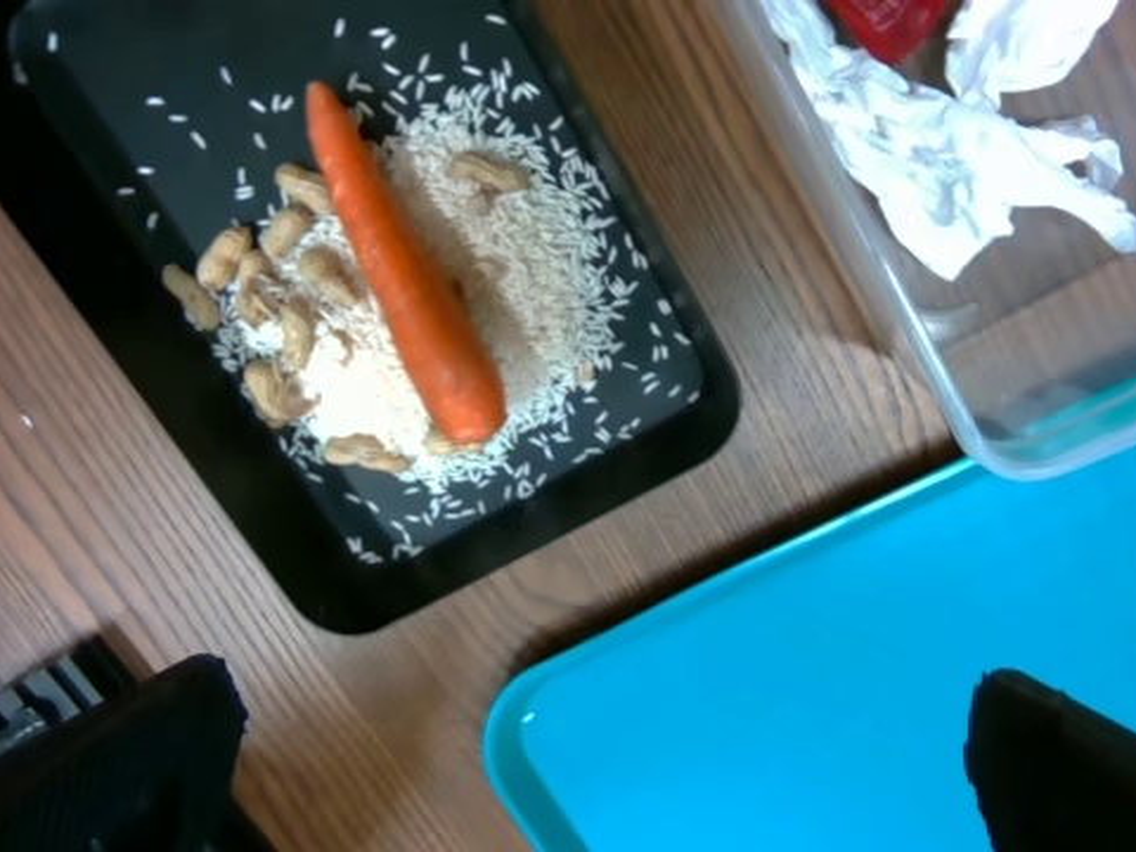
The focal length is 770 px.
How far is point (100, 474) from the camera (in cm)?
32.4
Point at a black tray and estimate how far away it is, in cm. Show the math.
Location: (53, 126)
Edges: (100, 337), (567, 76)
Size in the image = √((567 − 100)² + (337 − 76)²) = 535 px
True size ≈ 18.8 cm
Distance = focal length × true size / size in the image = 770 × 18.8 / 535 = 27.1 cm
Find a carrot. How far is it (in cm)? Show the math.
Location: (443, 353)
Edges: (310, 87), (486, 438)
Size in the image = √((486 − 310)² + (438 − 87)²) = 393 px
True size ≈ 13.4 cm
Distance = focal length × true size / size in the image = 770 × 13.4 / 393 = 26.3 cm
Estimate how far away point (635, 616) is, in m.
0.33
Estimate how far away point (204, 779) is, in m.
0.09
